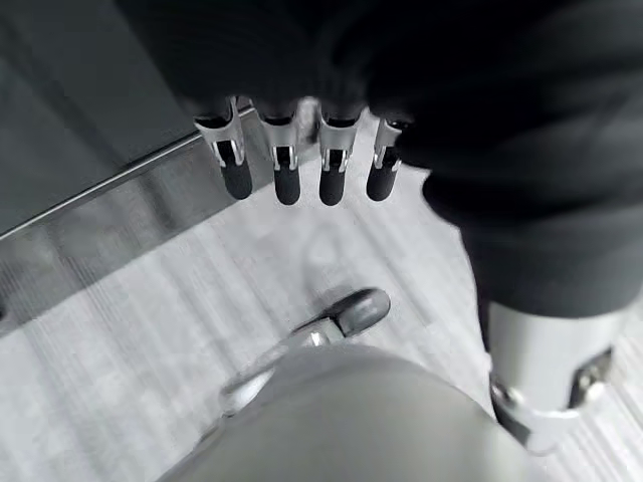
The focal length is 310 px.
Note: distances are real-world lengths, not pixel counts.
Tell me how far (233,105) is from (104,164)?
278 millimetres

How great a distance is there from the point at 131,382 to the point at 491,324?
2.133 feet

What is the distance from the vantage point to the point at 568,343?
0.065 m

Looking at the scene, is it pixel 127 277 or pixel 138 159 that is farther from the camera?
pixel 127 277

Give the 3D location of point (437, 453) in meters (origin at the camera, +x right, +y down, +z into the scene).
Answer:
(0.055, 0.100, 0.162)

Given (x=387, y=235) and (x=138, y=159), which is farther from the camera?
(x=387, y=235)

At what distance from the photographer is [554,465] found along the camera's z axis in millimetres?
614

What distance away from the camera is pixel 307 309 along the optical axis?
23.87 inches

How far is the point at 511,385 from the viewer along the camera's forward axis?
0.294 feet

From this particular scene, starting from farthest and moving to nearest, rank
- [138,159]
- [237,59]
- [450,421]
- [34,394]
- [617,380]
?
[617,380]
[34,394]
[138,159]
[450,421]
[237,59]

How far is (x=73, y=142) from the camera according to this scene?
274mm

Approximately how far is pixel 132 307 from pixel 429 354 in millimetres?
567

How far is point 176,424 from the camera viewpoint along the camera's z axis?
554mm

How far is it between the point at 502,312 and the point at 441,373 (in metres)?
0.620

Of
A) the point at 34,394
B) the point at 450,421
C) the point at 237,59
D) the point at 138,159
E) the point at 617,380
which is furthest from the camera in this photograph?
the point at 617,380

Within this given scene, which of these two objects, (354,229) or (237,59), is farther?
(354,229)

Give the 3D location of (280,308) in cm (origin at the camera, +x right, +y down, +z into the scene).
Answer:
(-9.3, 9.5, 60.0)

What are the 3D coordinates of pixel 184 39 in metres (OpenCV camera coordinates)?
(-0.030, -0.046, 0.065)

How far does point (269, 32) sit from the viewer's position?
5.9cm

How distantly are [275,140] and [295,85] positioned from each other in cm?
8.6

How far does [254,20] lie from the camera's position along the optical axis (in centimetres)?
5.8

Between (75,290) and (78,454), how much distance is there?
0.916ft

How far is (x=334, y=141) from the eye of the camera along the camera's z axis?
0.145 meters
